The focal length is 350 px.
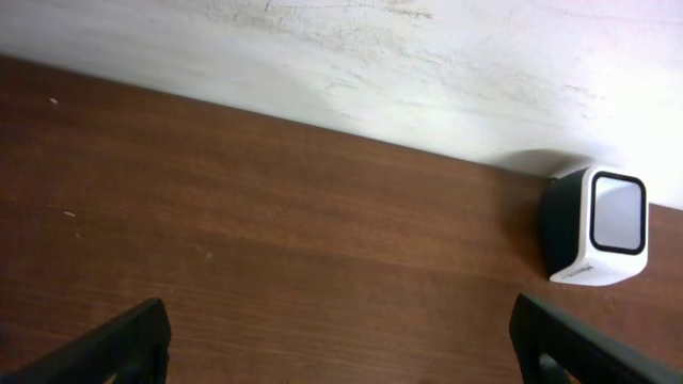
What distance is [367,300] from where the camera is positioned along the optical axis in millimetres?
346

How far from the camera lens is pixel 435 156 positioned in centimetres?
44.3

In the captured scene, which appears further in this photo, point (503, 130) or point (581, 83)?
point (503, 130)

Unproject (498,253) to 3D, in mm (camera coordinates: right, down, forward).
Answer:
(184, 71, 405)

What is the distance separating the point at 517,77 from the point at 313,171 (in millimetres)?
225

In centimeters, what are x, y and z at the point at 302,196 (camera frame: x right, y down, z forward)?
(-4.3, 0.4, 37.5)

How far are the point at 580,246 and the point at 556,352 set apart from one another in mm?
351

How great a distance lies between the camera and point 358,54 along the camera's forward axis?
0.324 metres

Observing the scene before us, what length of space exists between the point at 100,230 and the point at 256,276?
14.7 cm

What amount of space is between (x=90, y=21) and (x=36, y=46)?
8.6cm

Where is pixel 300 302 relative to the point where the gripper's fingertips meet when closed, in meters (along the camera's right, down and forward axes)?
(-0.039, 0.071, 0.234)

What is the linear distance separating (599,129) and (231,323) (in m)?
0.431

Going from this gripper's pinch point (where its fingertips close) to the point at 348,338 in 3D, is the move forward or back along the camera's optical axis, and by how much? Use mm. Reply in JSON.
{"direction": "forward", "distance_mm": 231}

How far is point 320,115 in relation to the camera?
407 mm

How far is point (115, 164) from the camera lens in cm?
34.1

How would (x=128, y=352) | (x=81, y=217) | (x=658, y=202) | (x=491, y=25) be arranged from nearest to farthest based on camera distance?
1. (x=128, y=352)
2. (x=491, y=25)
3. (x=81, y=217)
4. (x=658, y=202)

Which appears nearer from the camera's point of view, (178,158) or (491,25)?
(491,25)

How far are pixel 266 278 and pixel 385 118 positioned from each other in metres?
0.219

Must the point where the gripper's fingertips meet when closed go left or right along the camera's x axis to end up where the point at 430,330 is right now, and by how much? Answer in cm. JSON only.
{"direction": "right", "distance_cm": 9.0}

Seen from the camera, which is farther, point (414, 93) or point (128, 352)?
point (414, 93)

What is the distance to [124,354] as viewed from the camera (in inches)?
3.01

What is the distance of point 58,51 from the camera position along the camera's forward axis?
1.170 ft

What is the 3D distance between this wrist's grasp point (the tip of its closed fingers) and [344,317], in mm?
254

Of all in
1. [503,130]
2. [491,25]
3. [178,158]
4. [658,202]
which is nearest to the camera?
[491,25]

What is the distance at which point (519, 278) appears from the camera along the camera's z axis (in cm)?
39.8

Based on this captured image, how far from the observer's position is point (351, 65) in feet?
1.104

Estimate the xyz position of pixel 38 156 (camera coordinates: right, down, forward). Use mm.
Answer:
(-290, -35, 327)
